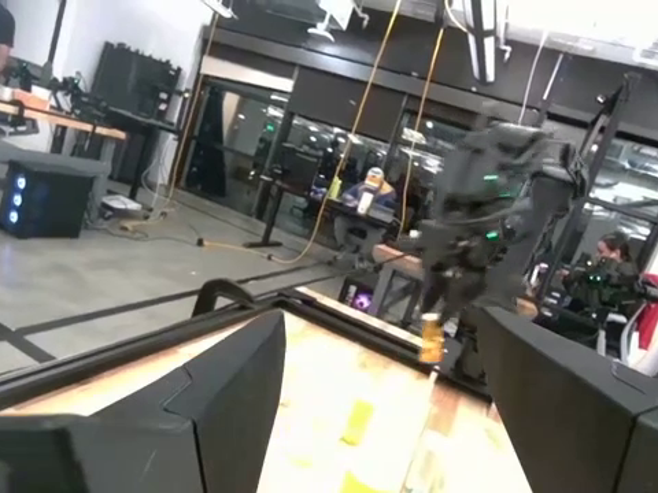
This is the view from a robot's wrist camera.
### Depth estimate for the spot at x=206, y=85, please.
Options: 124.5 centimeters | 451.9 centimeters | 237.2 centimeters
451.9 centimeters

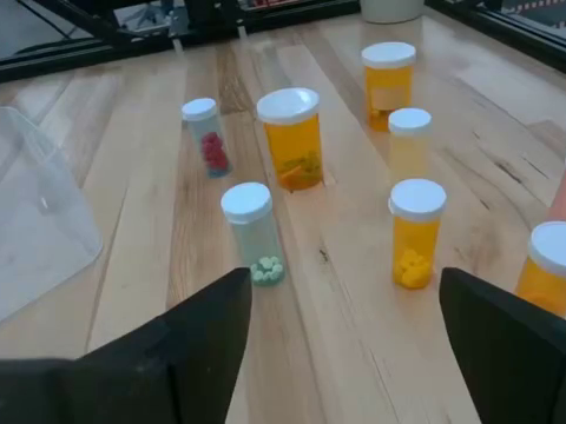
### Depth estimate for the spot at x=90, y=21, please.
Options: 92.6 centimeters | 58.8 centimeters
58.8 centimeters

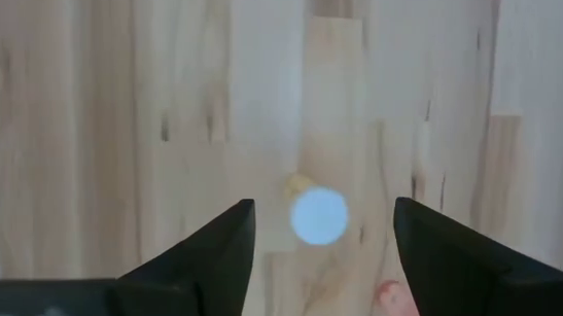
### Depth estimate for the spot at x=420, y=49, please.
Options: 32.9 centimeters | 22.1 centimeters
22.1 centimeters

